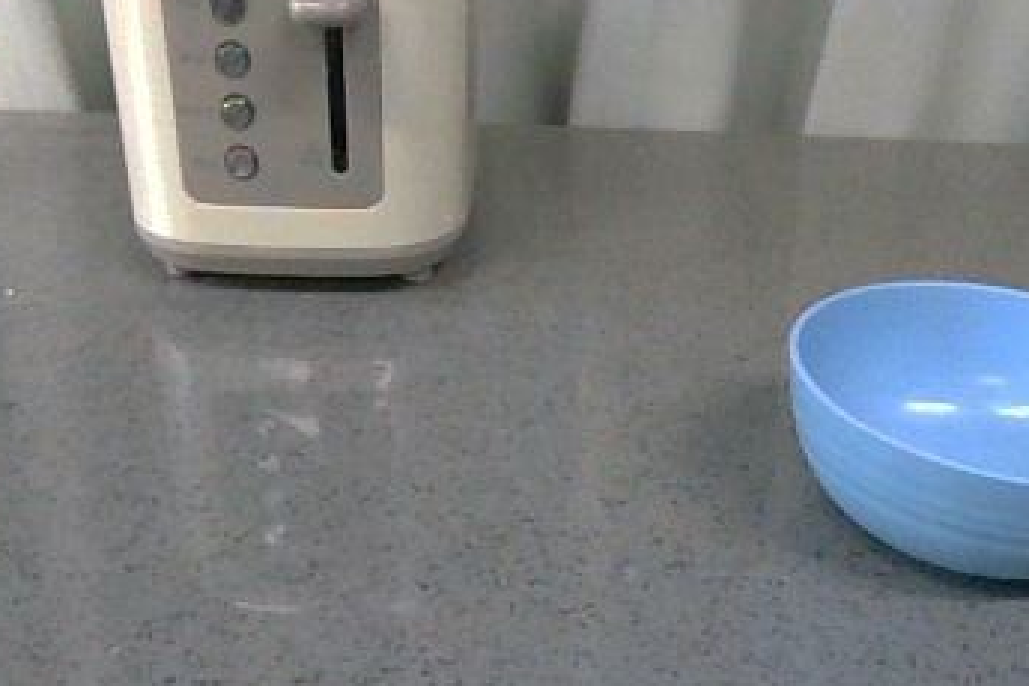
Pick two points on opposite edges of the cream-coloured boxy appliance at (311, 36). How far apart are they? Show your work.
True span: about 14.4 cm
Edge pixels: (110, 39), (468, 35)
Span in the image = sqrt((468 - 110)^2 + (39 - 35)^2) = 358 px
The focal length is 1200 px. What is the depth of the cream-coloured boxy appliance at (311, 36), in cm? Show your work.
Depth = focal length * true span / span in the image = 1200 * 14.4 / 358 = 48.3 cm
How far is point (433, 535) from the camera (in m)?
0.382
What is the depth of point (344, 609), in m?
0.348
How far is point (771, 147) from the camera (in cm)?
76.3
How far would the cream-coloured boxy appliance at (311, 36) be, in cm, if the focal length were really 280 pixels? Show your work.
Depth = focal length * true span / span in the image = 280 * 14.4 / 358 = 11.3 cm
